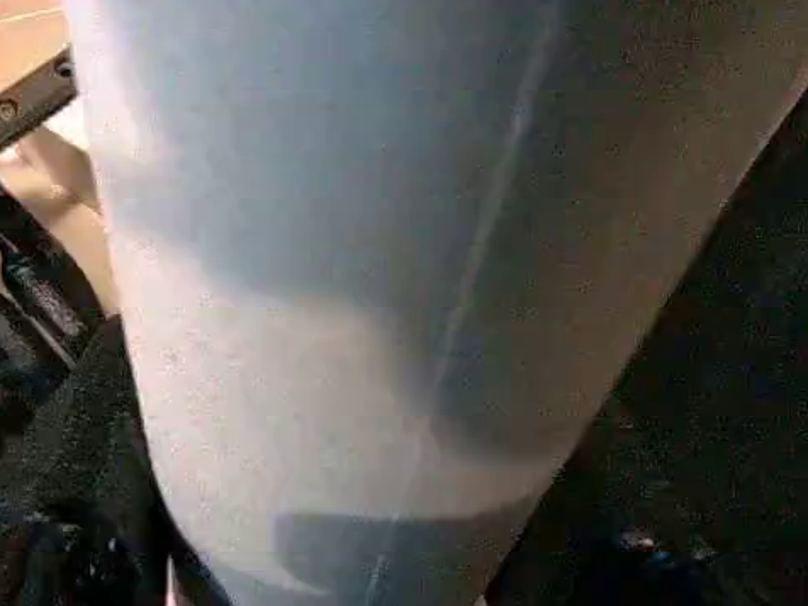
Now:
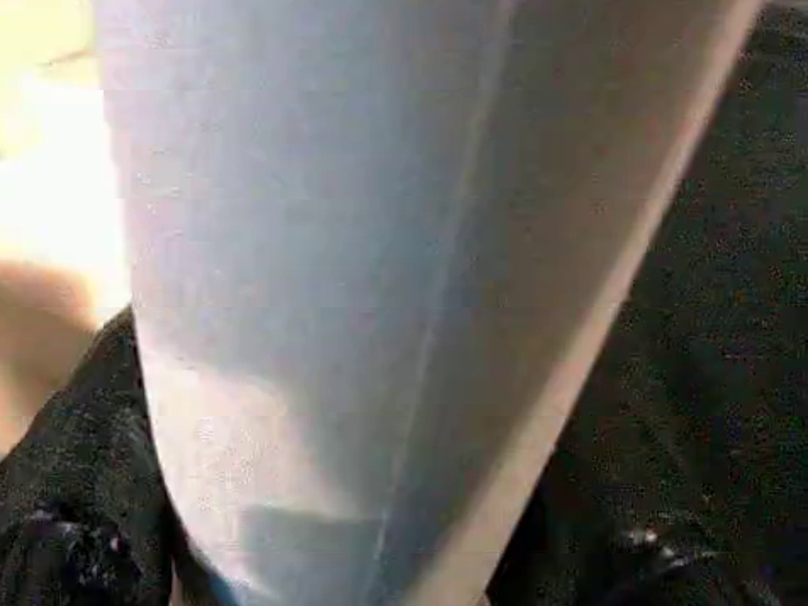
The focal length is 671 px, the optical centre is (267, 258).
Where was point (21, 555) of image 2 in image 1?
on the gripper
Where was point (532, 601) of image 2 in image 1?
on the gripper
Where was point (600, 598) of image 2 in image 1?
on the gripper
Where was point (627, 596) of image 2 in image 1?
on the gripper
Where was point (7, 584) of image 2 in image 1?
on the gripper
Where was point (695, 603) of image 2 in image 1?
on the gripper
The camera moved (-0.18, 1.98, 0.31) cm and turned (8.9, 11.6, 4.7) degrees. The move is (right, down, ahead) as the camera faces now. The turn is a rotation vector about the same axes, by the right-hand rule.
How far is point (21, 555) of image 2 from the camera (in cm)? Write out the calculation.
Match in image 1: it moves with the camera, so can't triangulate
Estimated depth ≈ 6.2 cm
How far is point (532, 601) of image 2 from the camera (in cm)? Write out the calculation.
Match in image 1: it moves with the camera, so can't triangulate
Estimated depth ≈ 7.3 cm
